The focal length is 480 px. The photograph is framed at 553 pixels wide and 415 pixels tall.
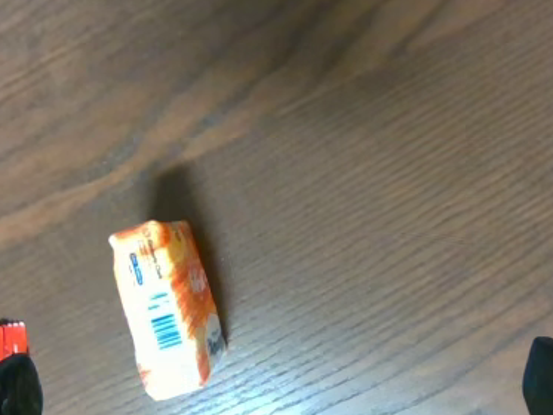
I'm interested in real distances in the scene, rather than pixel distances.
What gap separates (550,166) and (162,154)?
203mm

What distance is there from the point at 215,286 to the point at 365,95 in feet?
0.421

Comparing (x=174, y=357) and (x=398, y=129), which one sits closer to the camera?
(x=174, y=357)

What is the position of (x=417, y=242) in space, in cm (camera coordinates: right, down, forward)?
(7.3, 1.8, 24.9)

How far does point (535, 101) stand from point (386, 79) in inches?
3.03

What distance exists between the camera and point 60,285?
0.263 m

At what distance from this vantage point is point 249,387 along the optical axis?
0.253 meters

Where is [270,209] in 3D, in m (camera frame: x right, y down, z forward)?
(-0.003, 0.001, 0.256)

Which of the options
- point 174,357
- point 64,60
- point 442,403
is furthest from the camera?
point 64,60

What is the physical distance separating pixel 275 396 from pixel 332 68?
0.176 meters

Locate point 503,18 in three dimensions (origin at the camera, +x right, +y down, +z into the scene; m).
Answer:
(0.118, -0.098, 0.250)

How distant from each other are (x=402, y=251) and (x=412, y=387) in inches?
2.78

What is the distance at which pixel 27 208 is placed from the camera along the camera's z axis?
10.45 inches

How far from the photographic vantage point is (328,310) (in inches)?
9.90

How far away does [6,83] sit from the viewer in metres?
0.269

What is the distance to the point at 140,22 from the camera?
26.4 centimetres

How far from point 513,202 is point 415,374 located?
0.102 m

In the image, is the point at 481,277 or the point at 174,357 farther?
the point at 481,277

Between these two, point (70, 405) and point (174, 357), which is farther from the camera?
point (70, 405)

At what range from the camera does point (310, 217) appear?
0.833 feet

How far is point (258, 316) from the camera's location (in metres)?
0.254

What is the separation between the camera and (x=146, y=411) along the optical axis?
0.257 meters

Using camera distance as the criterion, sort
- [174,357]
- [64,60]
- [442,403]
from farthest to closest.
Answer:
[64,60] > [442,403] > [174,357]
